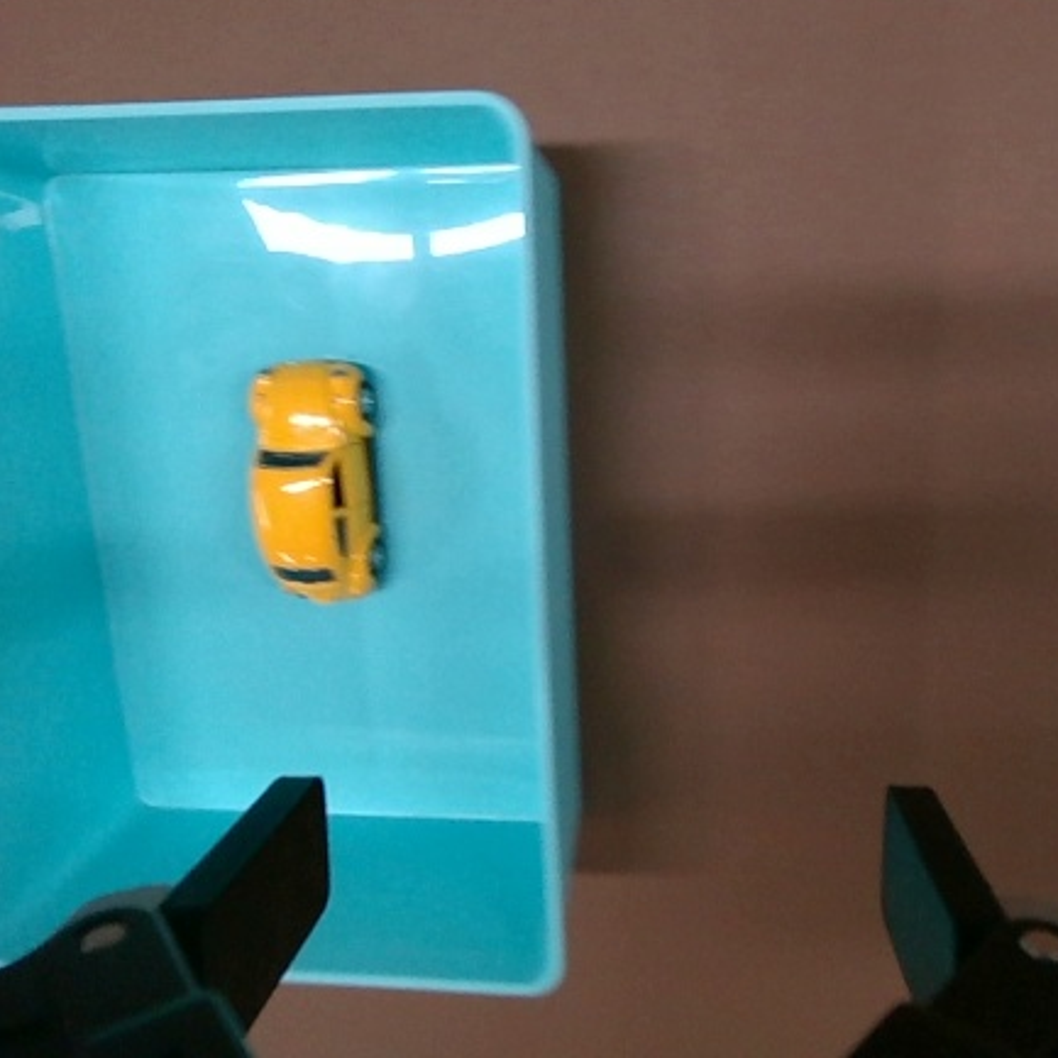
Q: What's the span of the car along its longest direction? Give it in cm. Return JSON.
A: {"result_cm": 10.4}
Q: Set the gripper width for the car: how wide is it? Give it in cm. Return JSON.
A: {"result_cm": 4.9}
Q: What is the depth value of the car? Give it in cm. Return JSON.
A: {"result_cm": 39.2}
